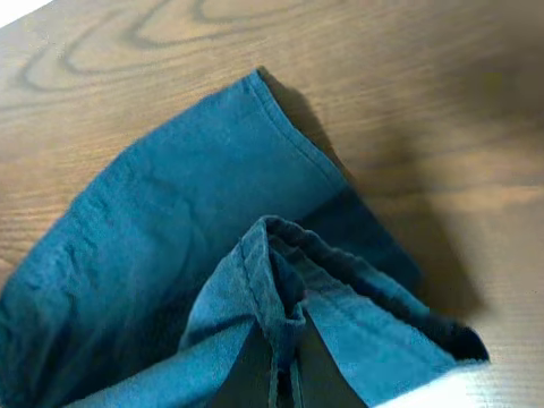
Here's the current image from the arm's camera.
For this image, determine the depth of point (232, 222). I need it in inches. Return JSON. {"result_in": 13.2}
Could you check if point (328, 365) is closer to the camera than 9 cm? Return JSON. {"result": true}
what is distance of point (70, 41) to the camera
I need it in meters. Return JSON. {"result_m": 0.462}
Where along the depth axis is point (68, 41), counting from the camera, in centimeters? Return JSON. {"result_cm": 46.4}
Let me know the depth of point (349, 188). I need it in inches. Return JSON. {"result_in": 11.6}
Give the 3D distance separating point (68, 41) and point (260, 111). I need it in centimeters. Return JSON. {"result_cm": 30.3}
